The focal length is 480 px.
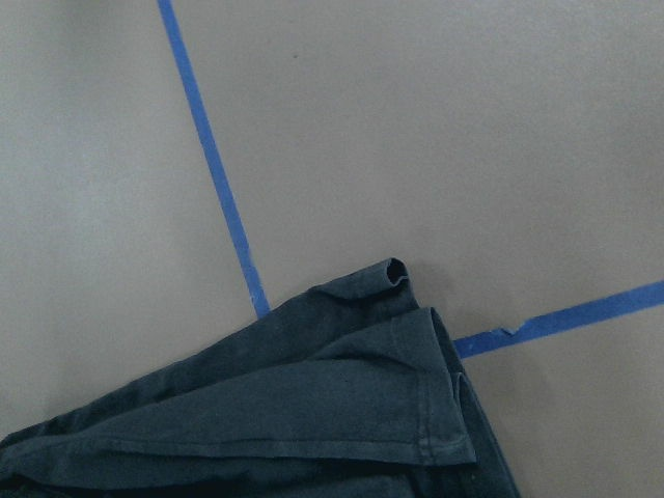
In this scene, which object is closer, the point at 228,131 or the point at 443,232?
the point at 443,232

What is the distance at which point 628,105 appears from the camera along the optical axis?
218mm

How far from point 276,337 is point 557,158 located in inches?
6.88

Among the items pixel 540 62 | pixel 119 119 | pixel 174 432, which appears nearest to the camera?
pixel 540 62

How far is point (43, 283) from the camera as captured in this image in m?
0.36

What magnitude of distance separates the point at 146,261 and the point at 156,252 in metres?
0.01

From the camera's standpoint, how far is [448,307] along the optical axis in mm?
247

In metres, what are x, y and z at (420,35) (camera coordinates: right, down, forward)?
(0.046, -0.112, 0.255)

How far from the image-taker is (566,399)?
0.23 m

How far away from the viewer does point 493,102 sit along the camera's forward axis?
24.0 centimetres

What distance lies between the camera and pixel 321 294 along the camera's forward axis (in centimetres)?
26.6

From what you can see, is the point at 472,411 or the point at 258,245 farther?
the point at 258,245

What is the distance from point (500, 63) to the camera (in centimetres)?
23.9

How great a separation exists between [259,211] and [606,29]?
7.91 inches

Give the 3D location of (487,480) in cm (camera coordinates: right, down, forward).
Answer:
(7.3, 11.2, 22.9)

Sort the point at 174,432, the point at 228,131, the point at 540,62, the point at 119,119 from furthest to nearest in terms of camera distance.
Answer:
the point at 119,119
the point at 228,131
the point at 174,432
the point at 540,62

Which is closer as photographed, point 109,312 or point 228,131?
point 228,131

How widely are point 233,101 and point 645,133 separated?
8.76 inches

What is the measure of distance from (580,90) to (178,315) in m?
0.26

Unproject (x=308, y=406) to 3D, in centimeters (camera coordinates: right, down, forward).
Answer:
(-1.3, 8.5, 25.6)

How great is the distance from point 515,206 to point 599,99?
0.201 ft

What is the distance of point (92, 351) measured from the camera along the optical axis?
1.119ft

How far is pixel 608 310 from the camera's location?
0.22 meters
